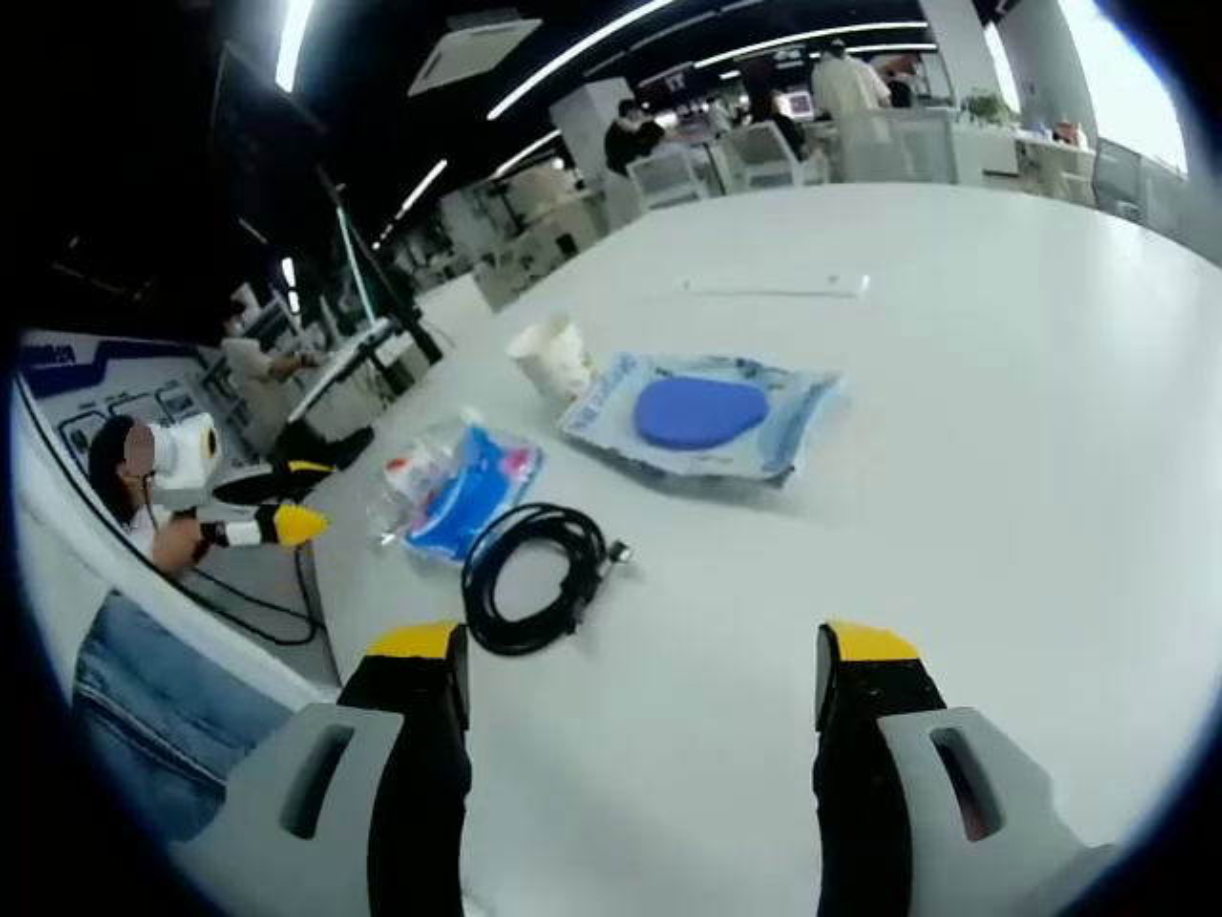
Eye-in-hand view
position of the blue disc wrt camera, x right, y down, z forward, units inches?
[1.5, -1.0, 11.6]
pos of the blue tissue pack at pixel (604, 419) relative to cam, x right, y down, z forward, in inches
[-0.9, -0.9, 13.3]
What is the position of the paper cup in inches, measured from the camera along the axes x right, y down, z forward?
[-2.7, -3.1, 12.8]
